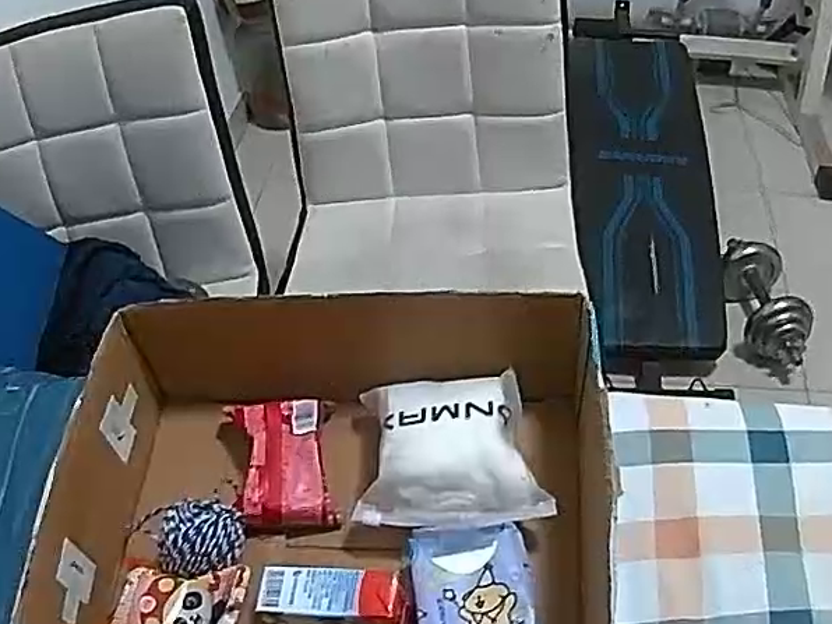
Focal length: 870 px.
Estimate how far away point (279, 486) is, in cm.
57.1
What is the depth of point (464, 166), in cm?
120.4
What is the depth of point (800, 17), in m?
1.885
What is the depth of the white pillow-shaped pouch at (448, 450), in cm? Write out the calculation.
Real size ≈ 9.7 cm
Edge pixels: (441, 381), (456, 528)
Size in pixels = √((456 - 441)² + (528 - 381)²) = 148 px
Depth = focal length × real size / size in pixels = 870 × 9.7 / 148 = 57.0 cm
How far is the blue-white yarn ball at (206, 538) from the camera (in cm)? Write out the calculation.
Real size ≈ 5.7 cm
Edge pixels: (155, 538), (243, 538)
Size in pixels = 243 - 155 = 88 px
Depth = focal length × real size / size in pixels = 870 × 5.7 / 88 = 56.4 cm
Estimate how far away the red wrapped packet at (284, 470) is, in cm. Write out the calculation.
Real size ≈ 9.3 cm
Edge pixels: (279, 403), (290, 533)
Size in pixels = √((290 - 279)² + (533 - 403)²) = 130 px
Depth = focal length × real size / size in pixels = 870 × 9.3 / 130 = 62.2 cm
